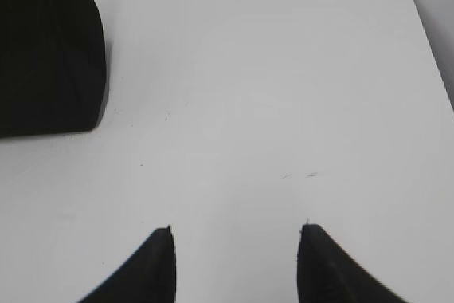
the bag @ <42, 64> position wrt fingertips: left by 164 millimeters, then up by 21 millimeters, then forward by 252 millimeters
